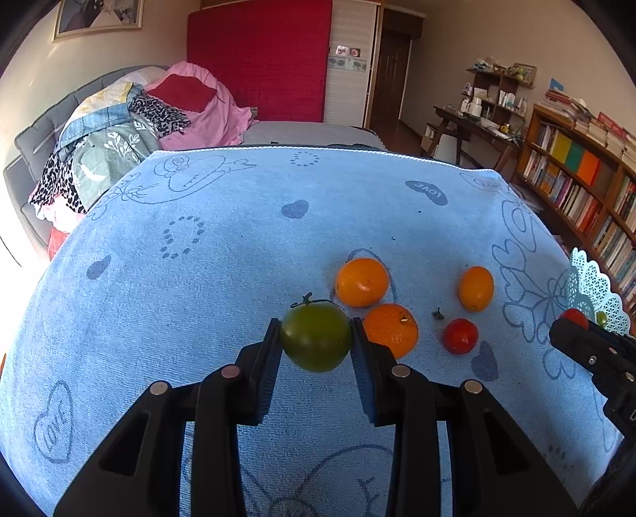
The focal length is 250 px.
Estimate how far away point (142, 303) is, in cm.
16.5
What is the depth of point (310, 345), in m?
0.101
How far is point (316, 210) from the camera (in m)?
0.275
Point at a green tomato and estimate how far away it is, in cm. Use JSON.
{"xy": [315, 338], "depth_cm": 10.1}
